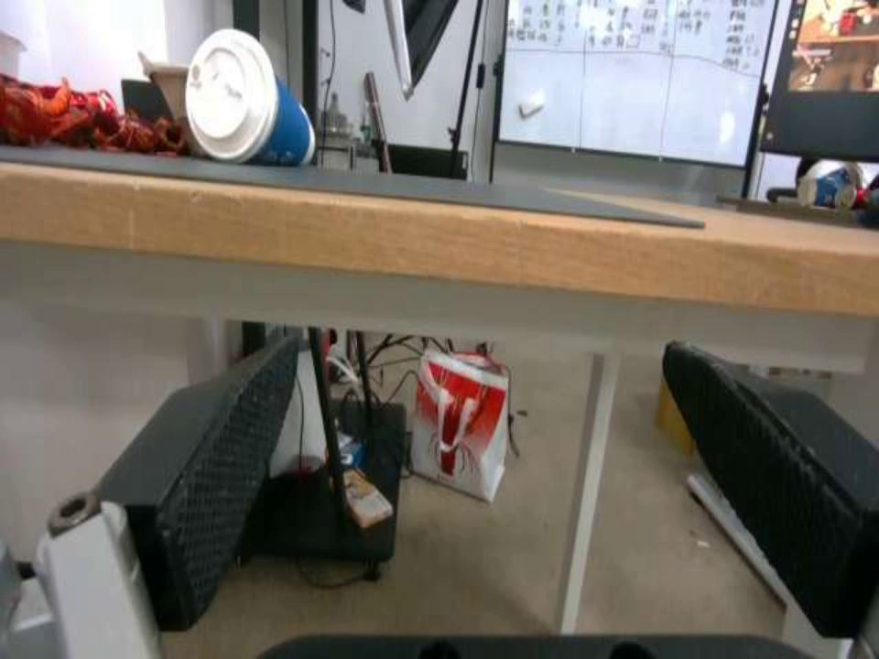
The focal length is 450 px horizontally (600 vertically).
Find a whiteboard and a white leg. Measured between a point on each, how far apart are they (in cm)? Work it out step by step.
Whiteboard: at (655, 79), depth ≈ 244.6 cm
White leg: at (587, 477), depth ≈ 84.1 cm
Offset across the image ≈ 156.2 cm
Depth offset = 244.6 - 84.1 = 160.5 cm
Total distance = √(offset across the image² + depth offset²) = √(156.2² + 160.5²) = 224.0 cm
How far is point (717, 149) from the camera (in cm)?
254.5
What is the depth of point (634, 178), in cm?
287.9
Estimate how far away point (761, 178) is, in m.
2.543
